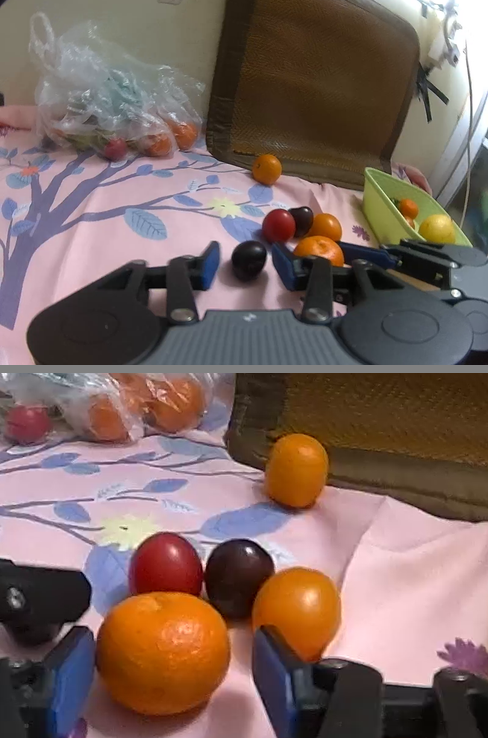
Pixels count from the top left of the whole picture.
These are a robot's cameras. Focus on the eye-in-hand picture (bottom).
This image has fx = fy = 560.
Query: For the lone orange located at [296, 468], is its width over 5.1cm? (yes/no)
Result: no
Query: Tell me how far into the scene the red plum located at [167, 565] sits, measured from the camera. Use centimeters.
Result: 19.3cm
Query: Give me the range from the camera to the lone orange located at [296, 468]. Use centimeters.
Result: 25.8cm
